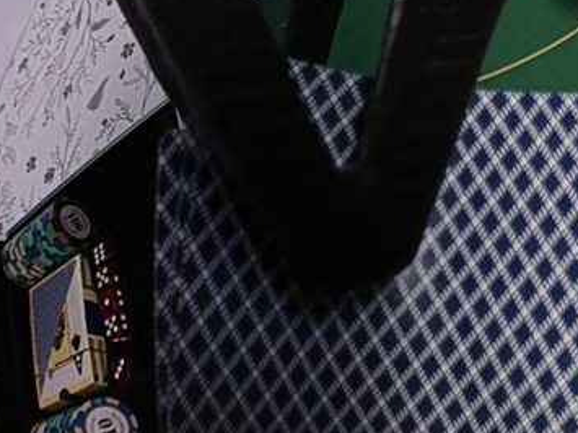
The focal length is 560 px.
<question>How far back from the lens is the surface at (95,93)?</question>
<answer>45 centimeters</answer>
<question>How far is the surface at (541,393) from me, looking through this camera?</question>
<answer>6 centimeters</answer>
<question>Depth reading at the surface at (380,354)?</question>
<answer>7 centimeters</answer>
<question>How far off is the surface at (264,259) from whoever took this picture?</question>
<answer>7 centimeters</answer>
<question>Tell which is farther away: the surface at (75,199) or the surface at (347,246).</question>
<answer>the surface at (75,199)</answer>
